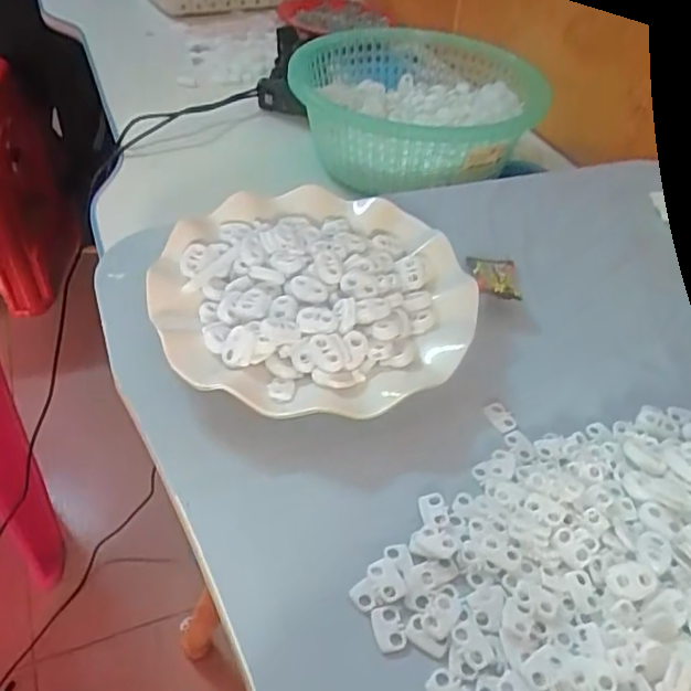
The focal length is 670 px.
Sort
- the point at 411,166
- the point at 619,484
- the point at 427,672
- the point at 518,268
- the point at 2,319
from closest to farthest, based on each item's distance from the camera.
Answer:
the point at 427,672 < the point at 619,484 < the point at 518,268 < the point at 411,166 < the point at 2,319

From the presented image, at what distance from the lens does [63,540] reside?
3.393ft

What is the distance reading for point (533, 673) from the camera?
0.259 meters

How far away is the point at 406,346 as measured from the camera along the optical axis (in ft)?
1.162

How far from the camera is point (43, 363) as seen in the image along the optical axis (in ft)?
4.618

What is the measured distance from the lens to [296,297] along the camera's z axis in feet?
1.188

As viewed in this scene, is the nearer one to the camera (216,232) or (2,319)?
(216,232)

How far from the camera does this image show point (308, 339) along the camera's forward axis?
34.1cm

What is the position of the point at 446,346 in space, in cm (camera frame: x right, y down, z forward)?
(5.5, 0.0, 36.4)

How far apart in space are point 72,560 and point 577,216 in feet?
3.063

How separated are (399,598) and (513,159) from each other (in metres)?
0.498

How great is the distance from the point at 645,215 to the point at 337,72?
1.096 ft

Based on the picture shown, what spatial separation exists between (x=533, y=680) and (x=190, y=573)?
2.913 ft

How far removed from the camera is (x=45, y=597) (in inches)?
41.46

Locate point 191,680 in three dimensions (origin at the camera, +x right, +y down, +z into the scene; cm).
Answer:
(-21.7, 47.3, 94.1)

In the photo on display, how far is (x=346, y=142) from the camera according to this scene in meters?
0.561

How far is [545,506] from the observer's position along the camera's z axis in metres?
0.305

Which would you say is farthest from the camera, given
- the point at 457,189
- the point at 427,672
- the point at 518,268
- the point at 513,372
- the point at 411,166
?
the point at 411,166

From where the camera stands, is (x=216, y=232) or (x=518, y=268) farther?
(x=518, y=268)

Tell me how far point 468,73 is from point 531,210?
0.790 ft

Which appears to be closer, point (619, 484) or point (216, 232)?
point (619, 484)

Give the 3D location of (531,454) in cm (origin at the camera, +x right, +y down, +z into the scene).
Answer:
(9.4, 5.5, 33.6)

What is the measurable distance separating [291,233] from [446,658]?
23.9cm
